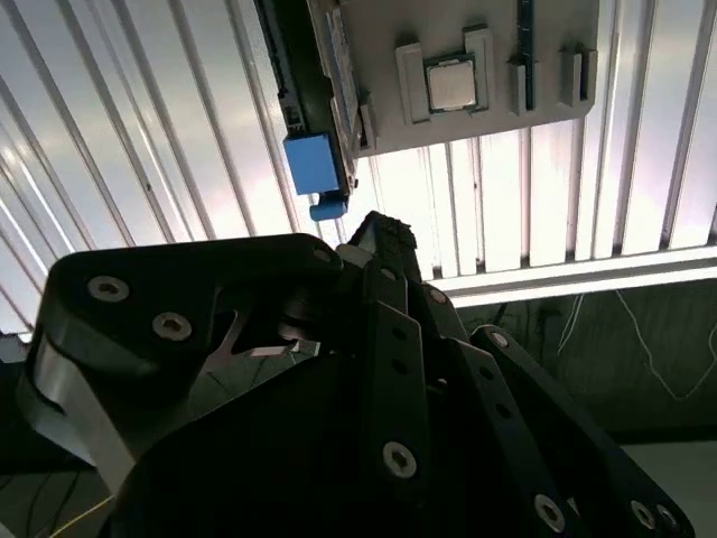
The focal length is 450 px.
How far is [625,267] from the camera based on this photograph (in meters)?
0.402

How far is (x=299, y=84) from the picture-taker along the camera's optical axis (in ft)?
0.617

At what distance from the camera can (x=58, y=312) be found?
0.067m

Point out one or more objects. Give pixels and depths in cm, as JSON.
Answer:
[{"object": "grey plate", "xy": [493, 127], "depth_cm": 33.5}]

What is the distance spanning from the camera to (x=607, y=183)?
0.362 m

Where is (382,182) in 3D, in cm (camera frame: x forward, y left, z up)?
(37.3, -2.2, 7.1)

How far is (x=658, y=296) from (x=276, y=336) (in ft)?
5.258

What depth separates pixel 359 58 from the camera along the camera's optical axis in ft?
1.034

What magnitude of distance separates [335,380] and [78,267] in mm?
48

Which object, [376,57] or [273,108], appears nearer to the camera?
[376,57]

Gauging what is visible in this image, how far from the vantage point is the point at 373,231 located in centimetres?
15.3

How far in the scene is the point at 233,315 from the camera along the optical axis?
3.81 inches

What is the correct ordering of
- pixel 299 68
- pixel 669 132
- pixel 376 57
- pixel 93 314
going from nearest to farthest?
pixel 93 314
pixel 299 68
pixel 376 57
pixel 669 132

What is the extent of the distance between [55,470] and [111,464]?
8.317 feet

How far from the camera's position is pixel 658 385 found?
5.152 ft

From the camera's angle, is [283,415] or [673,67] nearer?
[283,415]

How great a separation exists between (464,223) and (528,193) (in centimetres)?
5.8

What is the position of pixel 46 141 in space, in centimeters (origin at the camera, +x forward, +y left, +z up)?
(36.9, 26.0, 10.5)
